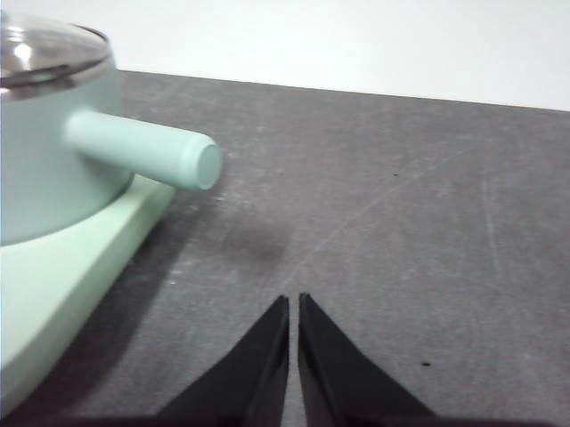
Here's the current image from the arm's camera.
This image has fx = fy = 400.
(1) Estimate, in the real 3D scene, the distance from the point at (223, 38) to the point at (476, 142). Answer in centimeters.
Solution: 43.4 cm.
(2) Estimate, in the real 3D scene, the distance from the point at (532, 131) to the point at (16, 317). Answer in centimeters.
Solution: 64.2 cm.
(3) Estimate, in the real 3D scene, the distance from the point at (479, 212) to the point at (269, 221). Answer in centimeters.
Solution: 20.6 cm.
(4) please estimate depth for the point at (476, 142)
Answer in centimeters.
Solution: 53.7 cm.
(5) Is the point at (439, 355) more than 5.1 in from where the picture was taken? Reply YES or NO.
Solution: YES.
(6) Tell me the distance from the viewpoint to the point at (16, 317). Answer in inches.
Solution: 7.4 in.
